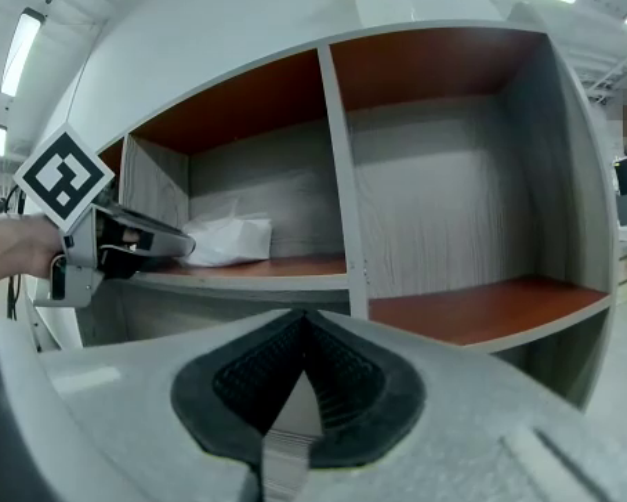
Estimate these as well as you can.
Depth to the surface at <287, 217>, please.
Answer: Depth: 300 millimeters.
does the surface at <412, 168> sit further than 430 millimeters away from the lens
Yes or no?
Answer: No
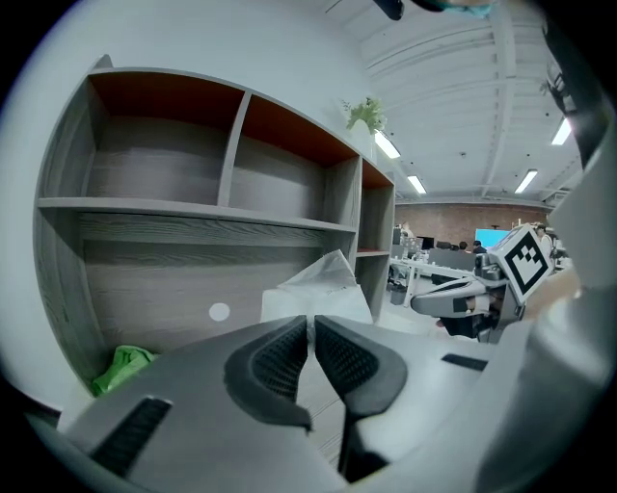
Depth to the surface at <263, 275>, please.
Answer: Depth: 360 millimeters.
does the surface at <438, 199> sit further than 7300 millimeters away from the lens
Yes or no?
Answer: No
